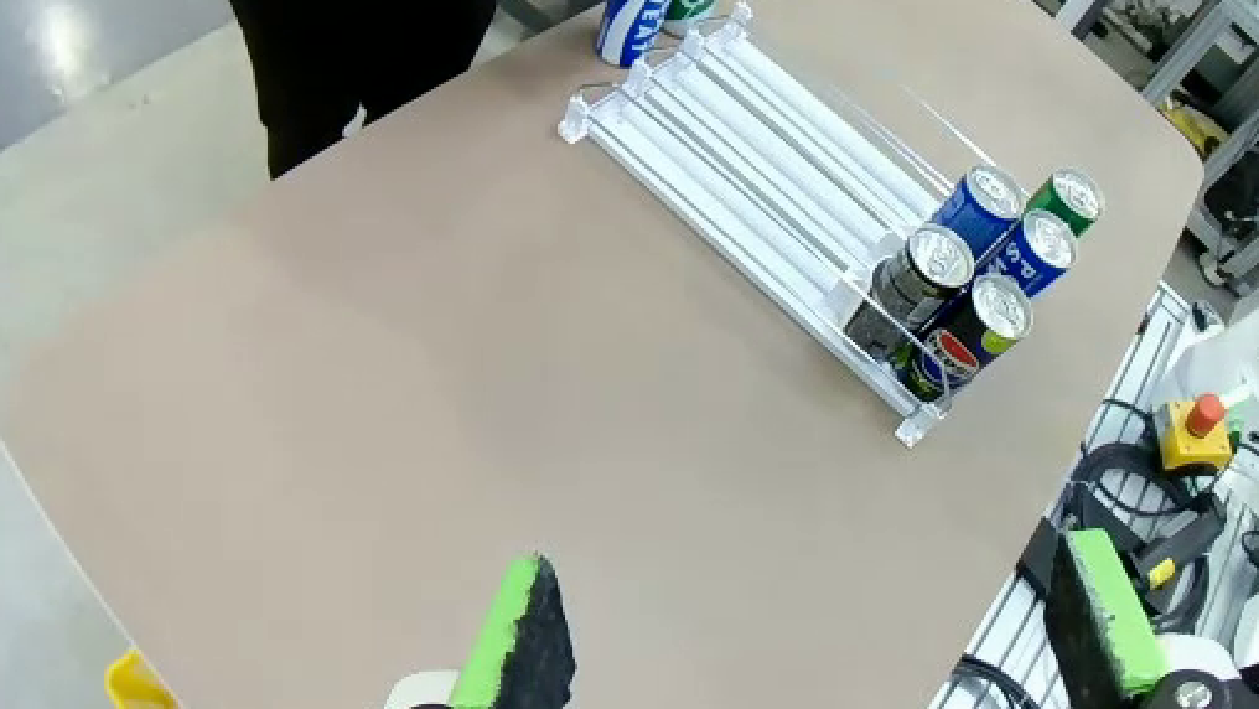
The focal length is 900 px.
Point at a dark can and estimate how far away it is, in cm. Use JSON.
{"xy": [928, 271], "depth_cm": 60.2}
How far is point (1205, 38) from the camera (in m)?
1.98
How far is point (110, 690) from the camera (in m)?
0.88
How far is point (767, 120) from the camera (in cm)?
79.3
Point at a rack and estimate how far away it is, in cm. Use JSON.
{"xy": [801, 189], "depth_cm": 76.4}
